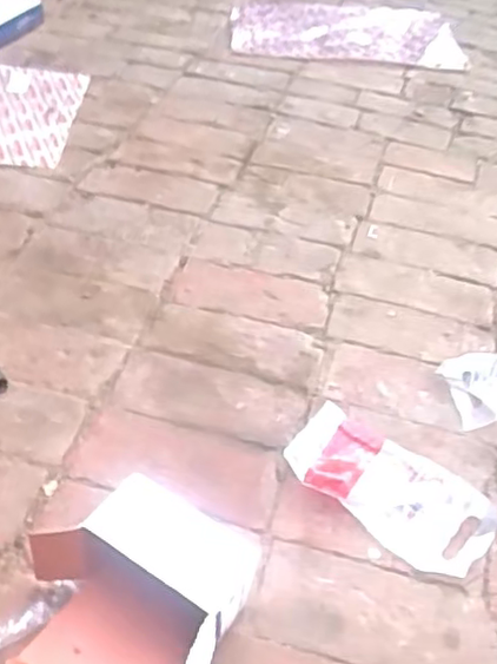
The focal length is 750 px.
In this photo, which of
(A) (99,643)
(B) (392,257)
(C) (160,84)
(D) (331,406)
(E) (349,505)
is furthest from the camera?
(C) (160,84)

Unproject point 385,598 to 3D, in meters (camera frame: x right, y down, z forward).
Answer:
(0.136, 0.263, 0.720)

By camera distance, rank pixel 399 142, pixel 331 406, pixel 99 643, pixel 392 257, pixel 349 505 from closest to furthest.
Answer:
pixel 99 643
pixel 349 505
pixel 331 406
pixel 392 257
pixel 399 142

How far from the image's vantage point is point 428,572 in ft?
2.442

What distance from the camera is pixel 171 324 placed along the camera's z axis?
3.340 feet

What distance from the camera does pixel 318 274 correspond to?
3.684 feet

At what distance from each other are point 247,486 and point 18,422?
280mm

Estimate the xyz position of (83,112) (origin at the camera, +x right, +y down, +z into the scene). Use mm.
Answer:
(-327, -426, 1509)

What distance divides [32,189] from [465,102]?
903mm

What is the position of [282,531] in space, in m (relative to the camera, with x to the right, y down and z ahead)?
(0.036, 0.209, 0.769)

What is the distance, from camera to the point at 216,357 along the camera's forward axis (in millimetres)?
968

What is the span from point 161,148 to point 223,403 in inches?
26.22

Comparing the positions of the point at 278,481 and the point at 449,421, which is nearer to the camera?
the point at 278,481

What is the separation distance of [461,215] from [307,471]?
0.654 meters

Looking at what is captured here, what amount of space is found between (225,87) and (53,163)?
0.462 metres

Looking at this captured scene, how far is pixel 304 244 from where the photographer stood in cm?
118.5

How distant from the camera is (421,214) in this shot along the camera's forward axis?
1.274 m

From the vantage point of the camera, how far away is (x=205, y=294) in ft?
3.512

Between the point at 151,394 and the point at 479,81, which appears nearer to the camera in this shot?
the point at 151,394

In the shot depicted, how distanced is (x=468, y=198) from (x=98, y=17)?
1.085m

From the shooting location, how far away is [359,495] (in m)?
0.793

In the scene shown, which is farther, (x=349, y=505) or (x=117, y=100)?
(x=117, y=100)

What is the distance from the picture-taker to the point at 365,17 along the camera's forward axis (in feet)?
6.360
